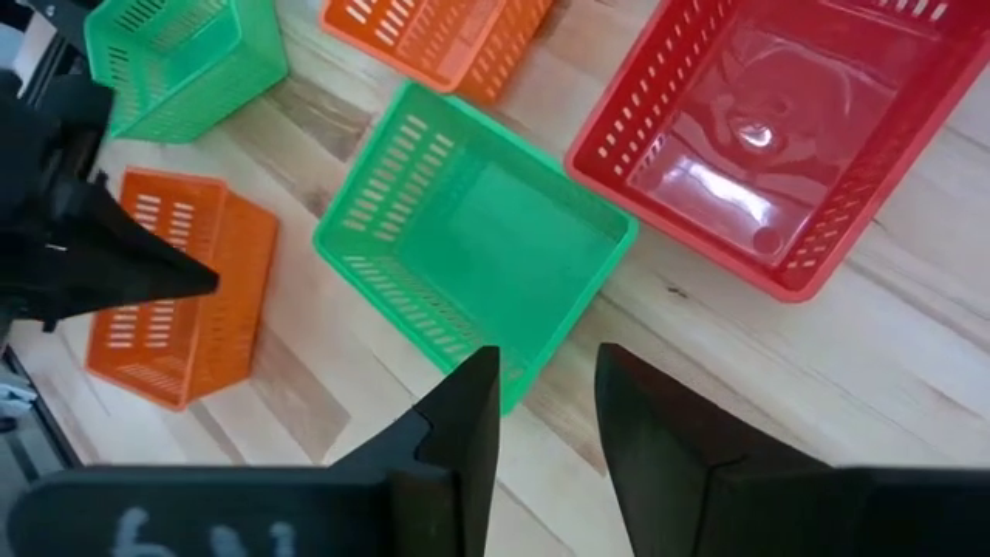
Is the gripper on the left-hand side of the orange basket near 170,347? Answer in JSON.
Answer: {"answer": false}
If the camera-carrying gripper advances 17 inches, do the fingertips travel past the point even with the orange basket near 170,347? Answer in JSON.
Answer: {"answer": true}
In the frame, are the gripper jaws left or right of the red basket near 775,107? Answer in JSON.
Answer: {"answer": "left"}
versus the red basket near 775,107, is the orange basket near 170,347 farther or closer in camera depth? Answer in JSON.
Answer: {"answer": "farther"}
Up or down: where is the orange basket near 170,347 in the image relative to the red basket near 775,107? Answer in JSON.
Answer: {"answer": "down"}
